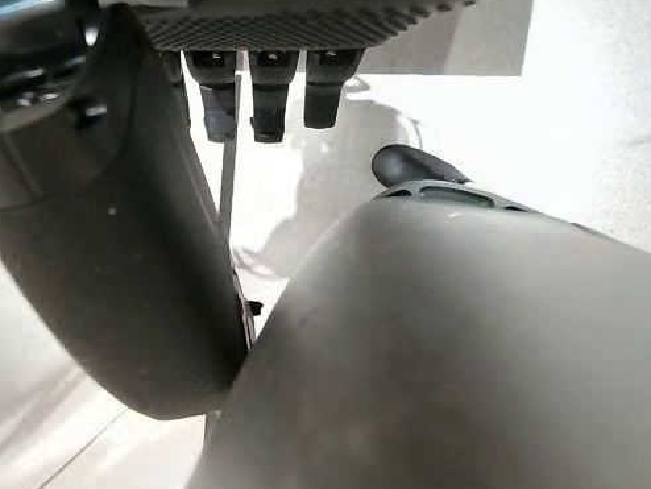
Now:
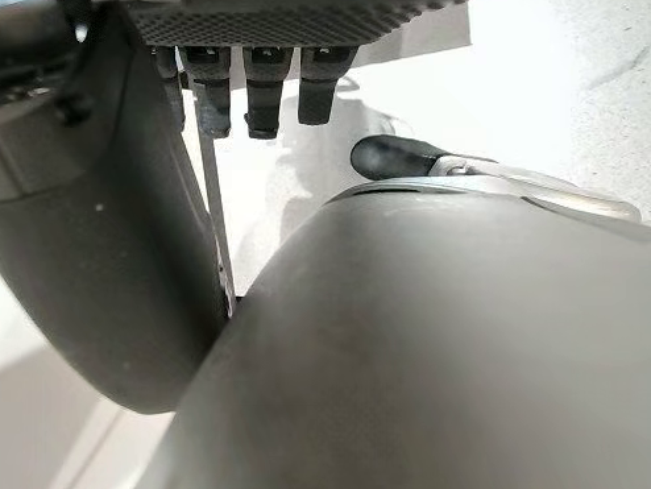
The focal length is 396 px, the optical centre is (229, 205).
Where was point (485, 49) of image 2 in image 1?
[533, 83]
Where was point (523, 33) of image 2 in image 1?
[574, 75]
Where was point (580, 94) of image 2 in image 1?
[615, 148]
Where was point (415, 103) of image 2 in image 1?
[450, 123]
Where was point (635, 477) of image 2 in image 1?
out of view
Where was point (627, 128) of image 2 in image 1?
out of view
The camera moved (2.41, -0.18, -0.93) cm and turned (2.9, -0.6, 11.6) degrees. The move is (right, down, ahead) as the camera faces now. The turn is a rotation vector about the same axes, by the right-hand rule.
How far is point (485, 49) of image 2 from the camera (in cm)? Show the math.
In image 1: (533, 83)
Lens distortion: small
Corrected for the turn = (533, 83) rotated by (-2.9, 0.6, -11.6) degrees = (506, 46)
Disparity in x = 506 - 485 = 21 px
Pixels from centre = 506 - 229 = 277 px
Depth = (focal length × move right - pixels from centre × move ahead) / disparity = (396 × 2.41 - 277 × (-0.93)) / 21 = (954.36 - (-257.61)) / 21 = 1211.97 / 21 = 57.7 cm
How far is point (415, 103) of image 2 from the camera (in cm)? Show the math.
In image 1: (450, 123)
Lens distortion: small
Corrected for the turn = (450, 123) rotated by (-2.9, 0.6, -11.6) degrees = (434, 100)
Disparity in x = 434 - 415 = 19 px
Pixels from centre = 434 - 229 = 205 px
Depth = (focal length × move right - pixels from centre × move ahead) / disparity = (396 × 2.41 - 205 × (-0.93)) / 19 = (954.36 - (-190.65)) / 19 = 1145.01 / 19 = 60.3 cm
